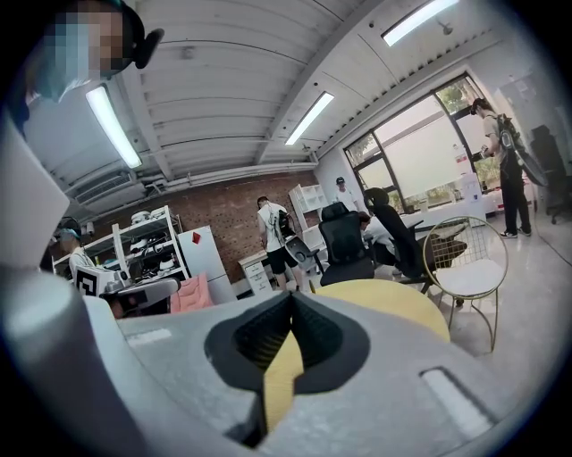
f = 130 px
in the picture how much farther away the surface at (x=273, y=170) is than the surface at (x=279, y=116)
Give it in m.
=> 1.49 m
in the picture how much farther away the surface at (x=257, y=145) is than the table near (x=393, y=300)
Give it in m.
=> 2.39 m
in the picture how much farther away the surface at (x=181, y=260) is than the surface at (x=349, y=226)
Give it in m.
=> 0.26 m
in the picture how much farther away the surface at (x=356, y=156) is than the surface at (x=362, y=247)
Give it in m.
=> 1.85 m
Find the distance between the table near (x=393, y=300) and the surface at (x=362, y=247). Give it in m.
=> 1.18 m
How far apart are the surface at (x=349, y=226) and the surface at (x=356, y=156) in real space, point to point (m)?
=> 2.85 m
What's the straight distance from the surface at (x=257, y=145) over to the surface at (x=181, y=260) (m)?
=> 2.74 m
